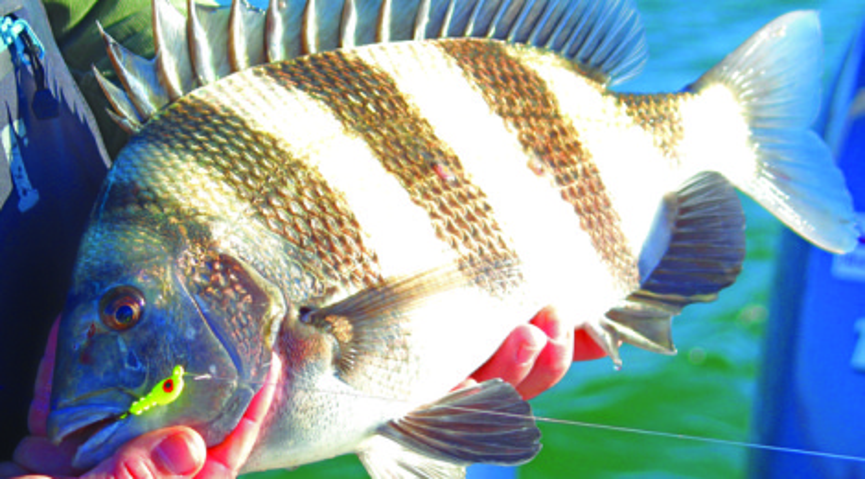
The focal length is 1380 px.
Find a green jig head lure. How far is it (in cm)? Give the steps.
Location: (161, 393)
Edge pixels: (120, 417), (183, 376)
Apparent span = √((183 - 120)² + (417 - 376)²) = 75 px
Real span ≈ 3.4 cm
Distance from the camera = focal length · real span / apparent span = 1380 · 3.4 / 75 = 62.6 cm
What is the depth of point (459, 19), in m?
0.758
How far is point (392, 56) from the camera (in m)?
0.721
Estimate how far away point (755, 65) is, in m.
0.829
